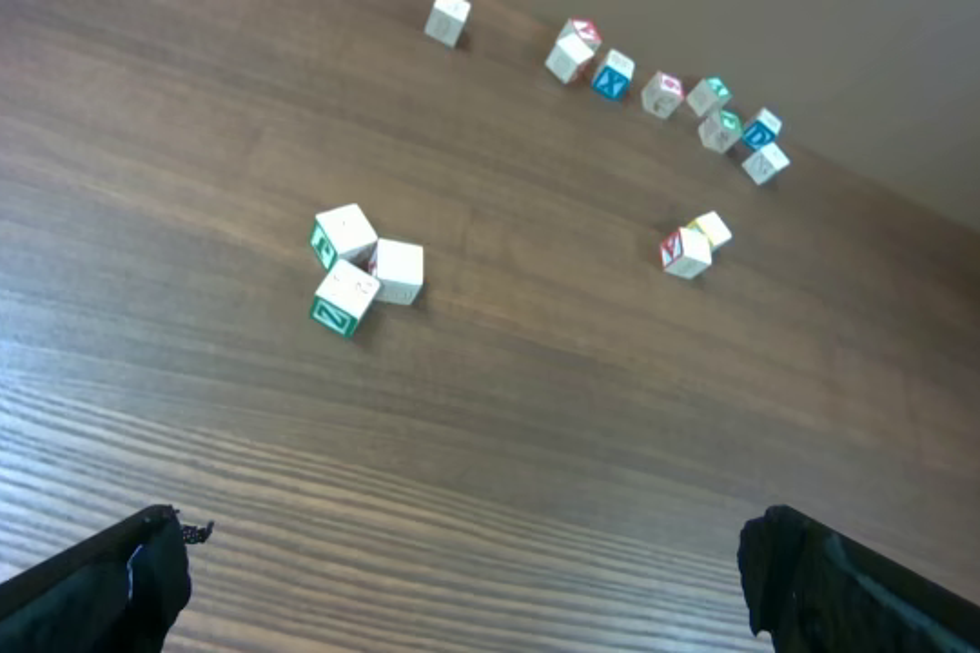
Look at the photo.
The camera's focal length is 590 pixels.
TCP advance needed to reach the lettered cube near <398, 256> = 29 cm.
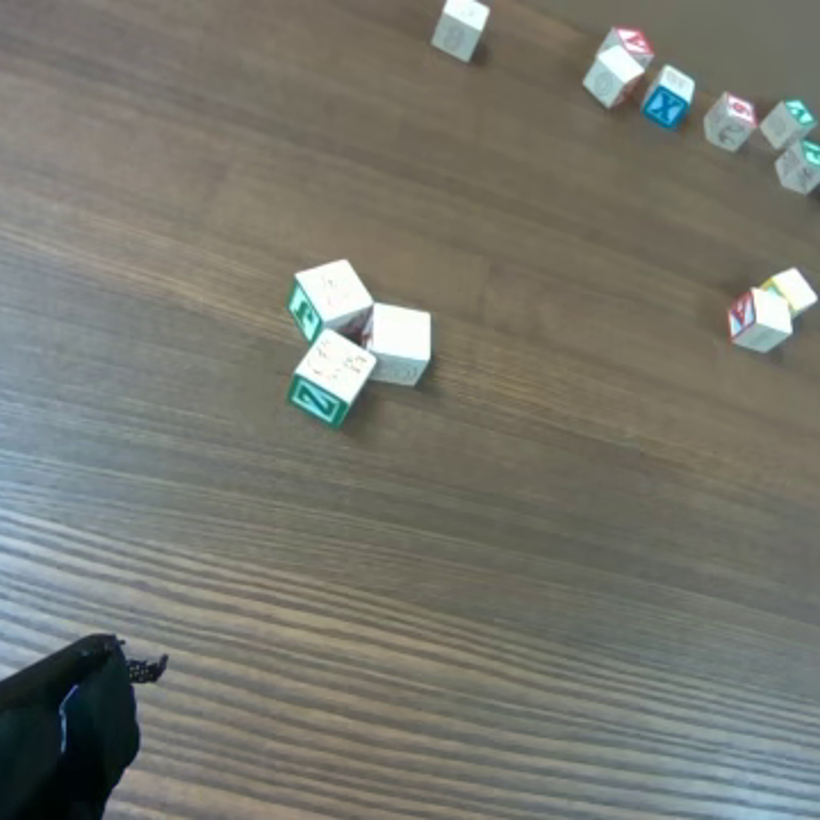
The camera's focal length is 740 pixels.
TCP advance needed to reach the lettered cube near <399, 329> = 29 cm.
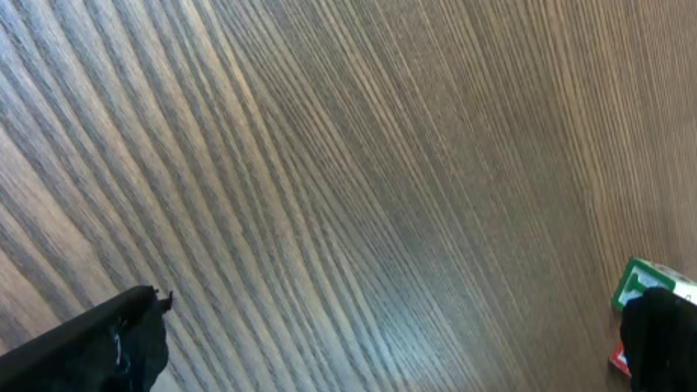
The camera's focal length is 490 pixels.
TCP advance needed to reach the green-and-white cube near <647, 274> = 14 cm.
